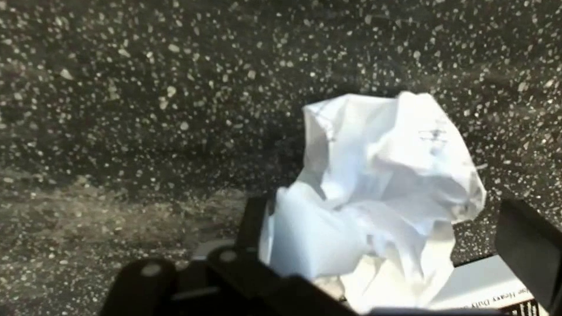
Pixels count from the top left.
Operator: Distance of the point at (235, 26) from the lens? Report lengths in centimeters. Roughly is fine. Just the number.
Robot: 16
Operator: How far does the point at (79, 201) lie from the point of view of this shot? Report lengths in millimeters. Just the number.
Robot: 205
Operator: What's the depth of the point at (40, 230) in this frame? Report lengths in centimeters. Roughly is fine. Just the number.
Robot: 21
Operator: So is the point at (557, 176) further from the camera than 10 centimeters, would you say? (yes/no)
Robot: yes
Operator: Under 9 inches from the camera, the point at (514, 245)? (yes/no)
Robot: yes
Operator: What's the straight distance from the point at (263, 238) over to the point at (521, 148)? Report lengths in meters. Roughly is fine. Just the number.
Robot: 0.14
